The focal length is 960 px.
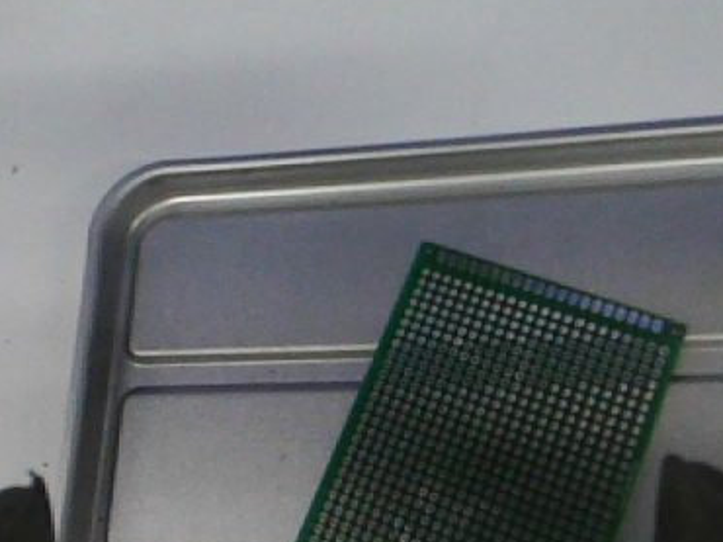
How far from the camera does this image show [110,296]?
23.4 cm

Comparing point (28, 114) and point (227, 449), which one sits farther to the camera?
point (28, 114)

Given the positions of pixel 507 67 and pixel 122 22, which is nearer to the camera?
pixel 507 67

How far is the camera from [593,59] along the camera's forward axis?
23.8cm

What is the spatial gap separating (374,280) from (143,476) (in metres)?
0.070

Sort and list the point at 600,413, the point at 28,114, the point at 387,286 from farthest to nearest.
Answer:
the point at 28,114 → the point at 387,286 → the point at 600,413

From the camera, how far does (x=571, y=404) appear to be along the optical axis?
20.6 cm

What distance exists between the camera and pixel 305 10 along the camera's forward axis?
0.259 metres

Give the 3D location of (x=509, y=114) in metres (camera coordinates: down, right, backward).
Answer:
(-0.038, 0.036, -0.237)

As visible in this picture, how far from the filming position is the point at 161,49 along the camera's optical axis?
26.4cm

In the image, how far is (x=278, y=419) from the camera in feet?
0.714

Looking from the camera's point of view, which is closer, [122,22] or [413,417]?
[413,417]

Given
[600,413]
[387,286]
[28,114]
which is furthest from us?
[28,114]

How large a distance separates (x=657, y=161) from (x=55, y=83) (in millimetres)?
161

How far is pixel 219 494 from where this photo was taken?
0.214 m

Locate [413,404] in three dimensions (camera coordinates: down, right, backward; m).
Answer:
(0.029, 0.011, -0.212)

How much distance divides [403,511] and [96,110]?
13.7 centimetres

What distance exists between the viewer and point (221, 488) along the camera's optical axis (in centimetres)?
21.5

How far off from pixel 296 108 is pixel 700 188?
0.330 ft

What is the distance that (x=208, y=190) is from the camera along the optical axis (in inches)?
9.49

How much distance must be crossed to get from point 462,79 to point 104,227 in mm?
97

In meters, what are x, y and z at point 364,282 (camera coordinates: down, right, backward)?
(0.003, 0.001, -0.226)

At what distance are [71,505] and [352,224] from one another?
9.2 cm
